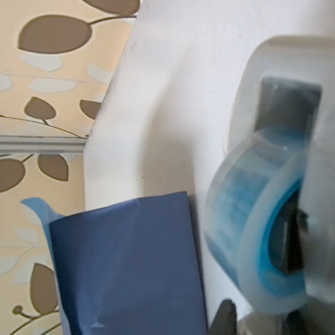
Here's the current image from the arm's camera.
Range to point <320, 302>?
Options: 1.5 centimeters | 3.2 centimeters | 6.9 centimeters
6.9 centimeters
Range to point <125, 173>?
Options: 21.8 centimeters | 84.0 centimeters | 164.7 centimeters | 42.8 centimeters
42.8 centimeters
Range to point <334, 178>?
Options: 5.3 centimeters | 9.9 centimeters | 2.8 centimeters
5.3 centimeters
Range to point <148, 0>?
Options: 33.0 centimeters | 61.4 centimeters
33.0 centimeters
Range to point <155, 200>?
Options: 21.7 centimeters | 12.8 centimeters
21.7 centimeters
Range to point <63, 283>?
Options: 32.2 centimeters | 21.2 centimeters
21.2 centimeters
